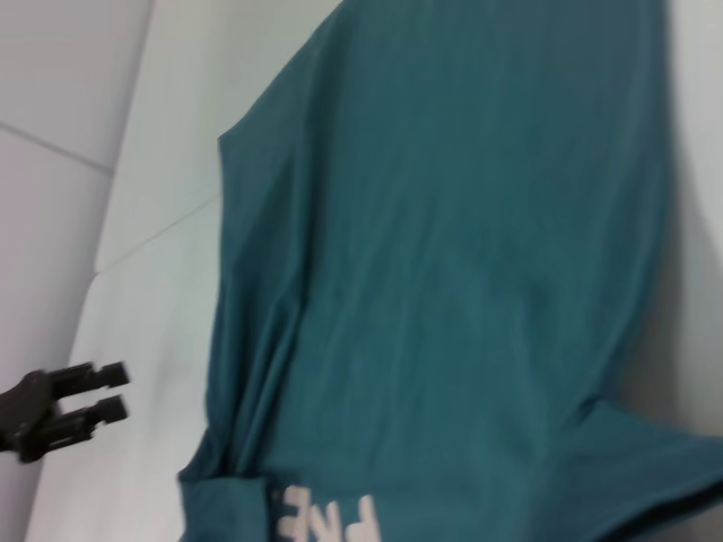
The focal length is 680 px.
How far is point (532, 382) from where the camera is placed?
1.108 ft

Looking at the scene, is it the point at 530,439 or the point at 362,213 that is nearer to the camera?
the point at 530,439

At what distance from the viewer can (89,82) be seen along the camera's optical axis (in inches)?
42.45

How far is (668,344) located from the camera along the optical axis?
302mm

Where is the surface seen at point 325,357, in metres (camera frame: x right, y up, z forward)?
(-0.030, -0.059, 0.479)

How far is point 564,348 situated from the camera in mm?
335

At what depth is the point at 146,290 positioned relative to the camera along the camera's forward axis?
0.809 m

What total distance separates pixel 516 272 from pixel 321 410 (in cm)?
17.0

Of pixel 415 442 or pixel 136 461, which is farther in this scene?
pixel 136 461

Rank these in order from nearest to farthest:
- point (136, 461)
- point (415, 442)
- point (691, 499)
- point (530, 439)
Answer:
1. point (691, 499)
2. point (530, 439)
3. point (415, 442)
4. point (136, 461)

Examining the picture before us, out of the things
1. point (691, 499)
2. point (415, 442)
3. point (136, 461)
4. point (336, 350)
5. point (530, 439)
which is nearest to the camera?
point (691, 499)

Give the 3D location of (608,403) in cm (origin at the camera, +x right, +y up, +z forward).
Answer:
(10.8, -5.8, 31.0)

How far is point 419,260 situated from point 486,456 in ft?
0.460

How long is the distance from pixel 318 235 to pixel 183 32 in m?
0.621

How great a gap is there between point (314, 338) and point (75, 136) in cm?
72.5

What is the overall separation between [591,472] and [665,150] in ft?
0.512

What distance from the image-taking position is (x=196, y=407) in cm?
62.6

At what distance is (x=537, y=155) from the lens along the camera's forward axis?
39.1cm

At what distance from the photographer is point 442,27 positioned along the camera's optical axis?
507 millimetres

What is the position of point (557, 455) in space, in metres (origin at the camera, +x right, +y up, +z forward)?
(0.087, -0.084, 0.318)

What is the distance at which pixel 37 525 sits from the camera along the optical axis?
0.840m

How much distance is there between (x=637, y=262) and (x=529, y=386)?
3.08 inches

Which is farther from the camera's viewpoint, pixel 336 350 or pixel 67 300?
pixel 67 300
